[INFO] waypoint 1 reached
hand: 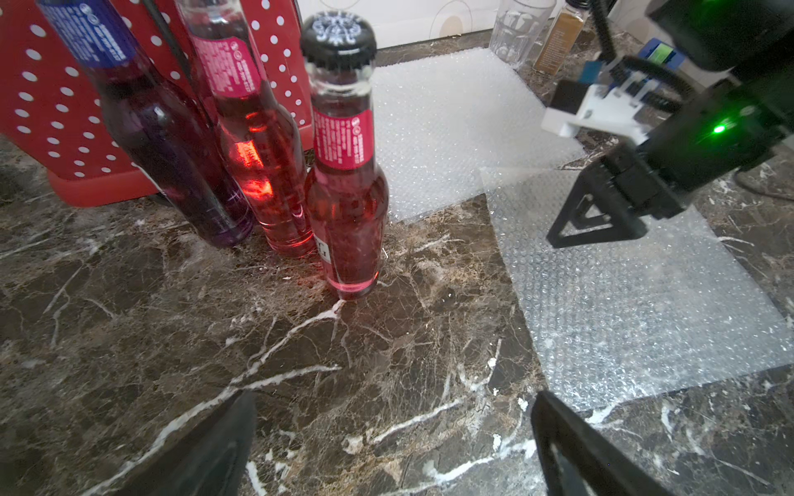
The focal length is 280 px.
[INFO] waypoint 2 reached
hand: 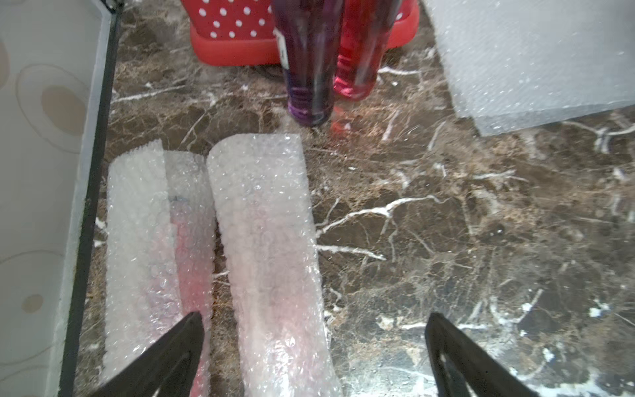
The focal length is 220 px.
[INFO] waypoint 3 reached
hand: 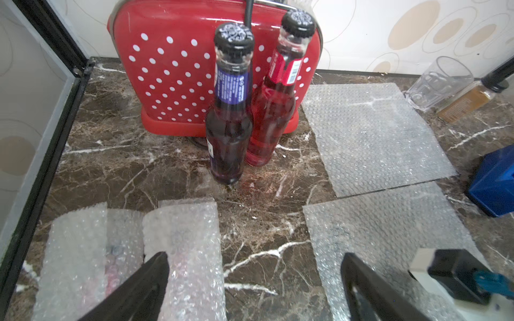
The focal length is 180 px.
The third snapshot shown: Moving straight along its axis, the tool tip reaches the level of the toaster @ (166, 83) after 18 cm.
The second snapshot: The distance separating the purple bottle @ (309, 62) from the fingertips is 18 cm.
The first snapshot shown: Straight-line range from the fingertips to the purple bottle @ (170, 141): 21 cm.
